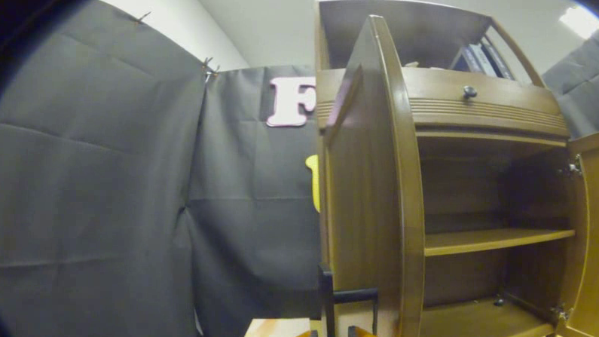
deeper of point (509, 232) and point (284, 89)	point (284, 89)
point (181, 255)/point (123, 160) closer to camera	point (123, 160)
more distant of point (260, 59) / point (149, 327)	point (260, 59)
